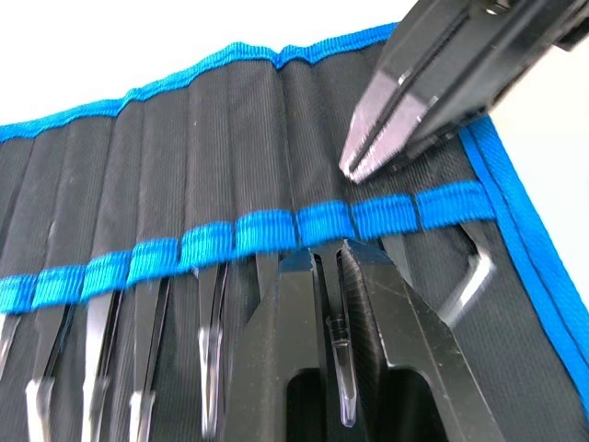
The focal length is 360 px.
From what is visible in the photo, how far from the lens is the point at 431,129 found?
0.101 meters

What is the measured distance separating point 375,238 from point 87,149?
125mm

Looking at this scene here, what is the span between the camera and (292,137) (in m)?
0.126

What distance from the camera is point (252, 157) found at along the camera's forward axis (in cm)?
12.2

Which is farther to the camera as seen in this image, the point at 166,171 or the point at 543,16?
the point at 166,171

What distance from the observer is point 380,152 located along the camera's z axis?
109 millimetres

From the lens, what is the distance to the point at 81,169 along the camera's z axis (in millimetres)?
147

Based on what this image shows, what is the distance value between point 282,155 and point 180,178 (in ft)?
0.122

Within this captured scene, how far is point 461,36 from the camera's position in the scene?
9.3cm

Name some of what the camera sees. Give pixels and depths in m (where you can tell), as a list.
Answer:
- tweezers (342, 368): 0.086 m
- blue band (267, 232)

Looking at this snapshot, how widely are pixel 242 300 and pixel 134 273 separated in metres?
0.036

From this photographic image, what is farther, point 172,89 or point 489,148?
point 172,89

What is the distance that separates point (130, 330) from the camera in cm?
11.0

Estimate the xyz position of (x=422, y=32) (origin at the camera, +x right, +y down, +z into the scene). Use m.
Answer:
(0.036, -0.053, 0.102)

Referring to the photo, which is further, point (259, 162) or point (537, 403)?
point (259, 162)

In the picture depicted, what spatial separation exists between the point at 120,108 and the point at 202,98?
4.4cm

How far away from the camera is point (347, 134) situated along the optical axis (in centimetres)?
12.3

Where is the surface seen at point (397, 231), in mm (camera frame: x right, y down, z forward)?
(29, 4, 104)
